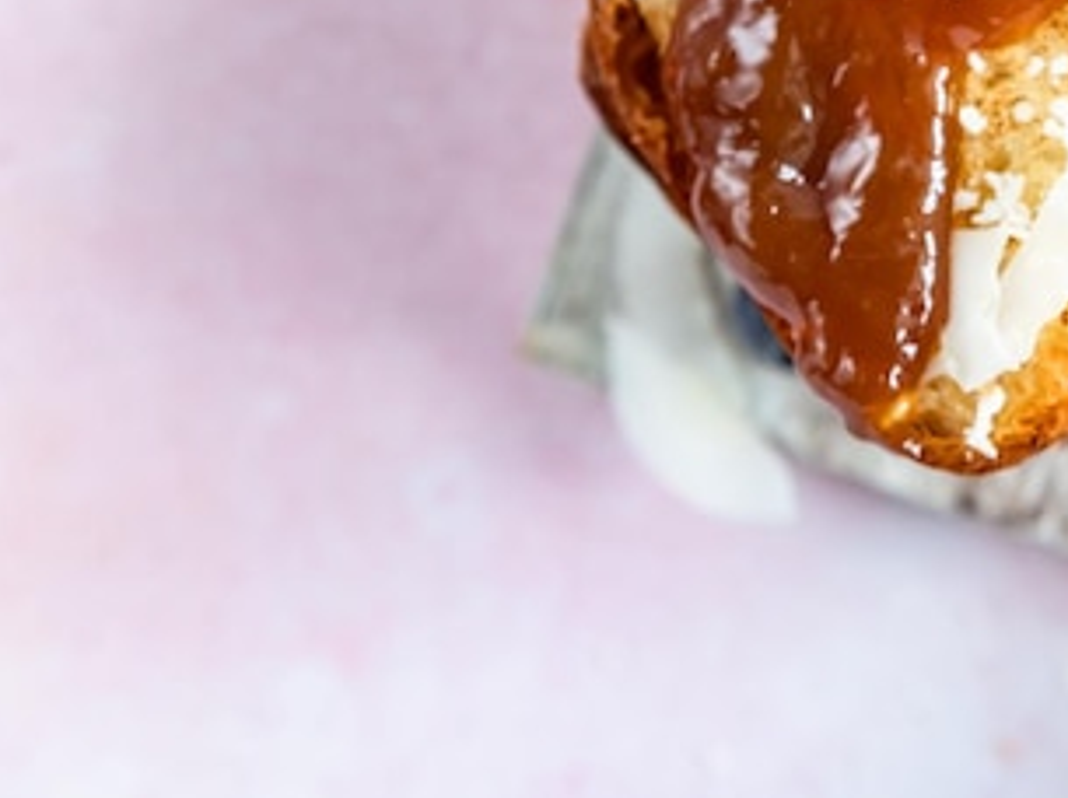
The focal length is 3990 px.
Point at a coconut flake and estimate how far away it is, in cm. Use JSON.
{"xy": [684, 376], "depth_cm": 49.9}
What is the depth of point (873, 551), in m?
0.523
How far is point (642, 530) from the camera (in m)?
0.526
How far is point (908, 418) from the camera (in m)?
0.420
